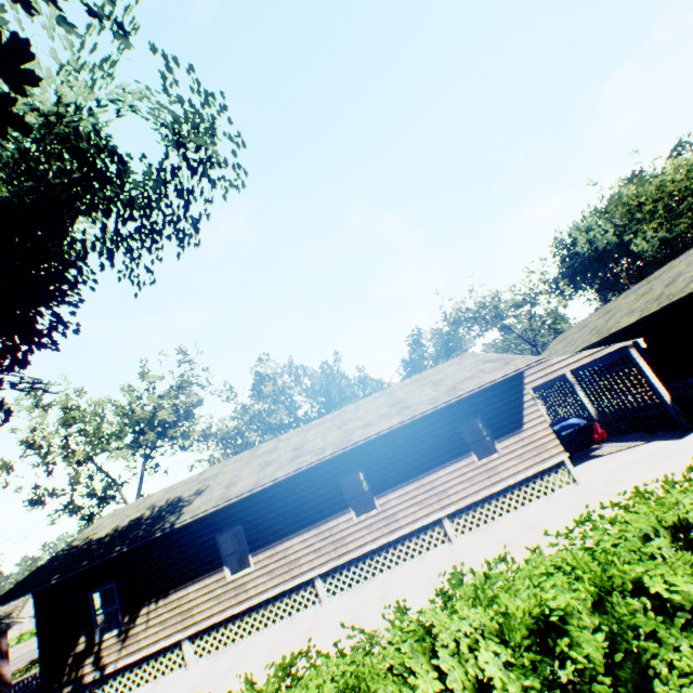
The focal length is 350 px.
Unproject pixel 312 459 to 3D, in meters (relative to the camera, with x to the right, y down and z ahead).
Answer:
(-1.22, 4.06, 12.43)

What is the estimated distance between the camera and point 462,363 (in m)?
17.3

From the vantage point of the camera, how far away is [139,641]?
1216 centimetres

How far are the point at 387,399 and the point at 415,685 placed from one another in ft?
45.9

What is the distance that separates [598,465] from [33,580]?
71.0ft

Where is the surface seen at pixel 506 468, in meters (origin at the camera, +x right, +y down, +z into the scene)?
(5.92, 4.51, 12.84)

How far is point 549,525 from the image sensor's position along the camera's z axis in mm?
10164

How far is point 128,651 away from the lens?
12.1 m

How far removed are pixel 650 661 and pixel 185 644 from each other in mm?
14585

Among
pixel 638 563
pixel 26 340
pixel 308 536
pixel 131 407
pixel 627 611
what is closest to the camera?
pixel 627 611

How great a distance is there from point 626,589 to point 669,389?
809 inches

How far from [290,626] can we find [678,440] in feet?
49.1

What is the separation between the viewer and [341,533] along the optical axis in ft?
41.5

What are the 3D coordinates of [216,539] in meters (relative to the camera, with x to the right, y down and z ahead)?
(-4.87, 7.22, 12.94)

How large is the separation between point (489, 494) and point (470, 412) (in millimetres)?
3003

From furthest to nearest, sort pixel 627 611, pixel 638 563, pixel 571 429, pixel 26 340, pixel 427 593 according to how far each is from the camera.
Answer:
pixel 571 429, pixel 26 340, pixel 427 593, pixel 638 563, pixel 627 611

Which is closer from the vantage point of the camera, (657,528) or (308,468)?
(657,528)

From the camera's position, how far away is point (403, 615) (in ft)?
12.8

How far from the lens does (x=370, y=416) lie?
14844mm

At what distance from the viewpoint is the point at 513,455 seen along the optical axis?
510 inches

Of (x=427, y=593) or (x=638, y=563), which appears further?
(x=427, y=593)

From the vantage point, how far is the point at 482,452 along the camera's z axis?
22.0m

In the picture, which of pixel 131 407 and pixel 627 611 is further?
pixel 131 407
